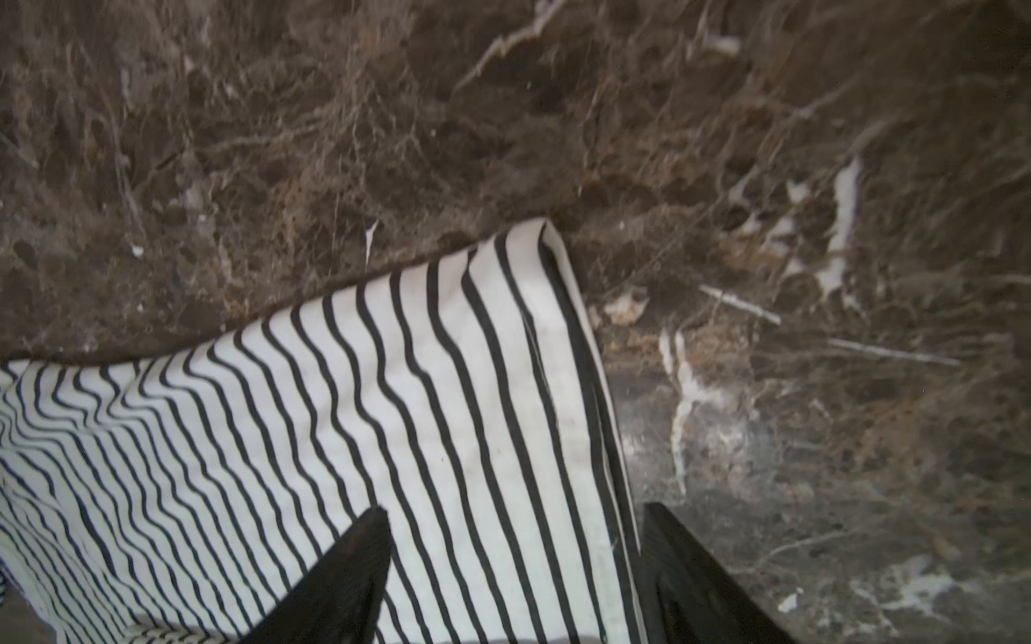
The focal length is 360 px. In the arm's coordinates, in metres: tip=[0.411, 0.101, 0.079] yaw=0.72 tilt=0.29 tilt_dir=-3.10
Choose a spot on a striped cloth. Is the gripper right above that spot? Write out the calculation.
Striped cloth: pixel (416, 394)
Where the gripper would land: (550, 402)
Offset right in the image ~ -0.065 m
Offset up in the image ~ -0.006 m, after correcting for the viewing angle (in raw pixels, the point is above the landing spot)
Image right, in the arm's axes = (cos(yaw), sin(yaw)) = (cos(0.72), sin(0.72)) = (0.752, 0.659)
Image up, in the arm's axes = (-sin(yaw), cos(yaw)) = (-0.659, 0.752)
Move = offset right * image right + offset up * image up = -0.065 * (0.752, 0.659) + (-0.006) * (-0.659, 0.752) = (-0.045, -0.047) m
Goal = tip + move = (0.411, 0.101) + (-0.045, -0.047) = (0.366, 0.054) m
Distance to move = sqrt((-0.045)**2 + (-0.047)**2) = 0.065 m
Lined up (within 0.02 m)? 0.065 >= 0.02, so no
